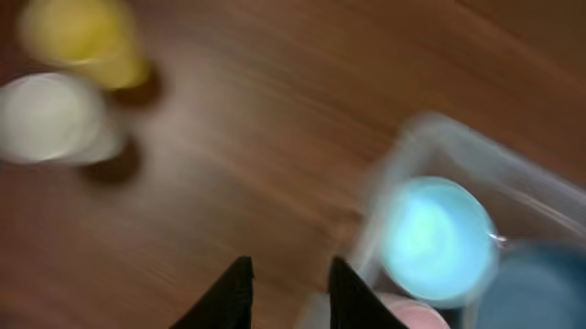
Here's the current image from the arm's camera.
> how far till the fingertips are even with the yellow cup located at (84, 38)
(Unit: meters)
0.240m
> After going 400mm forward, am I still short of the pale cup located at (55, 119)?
no
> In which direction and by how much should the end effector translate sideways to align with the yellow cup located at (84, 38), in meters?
left 0.203m
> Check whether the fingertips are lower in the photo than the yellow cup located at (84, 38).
yes
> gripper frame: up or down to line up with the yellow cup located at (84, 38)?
up
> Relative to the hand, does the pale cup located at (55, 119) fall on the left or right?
left
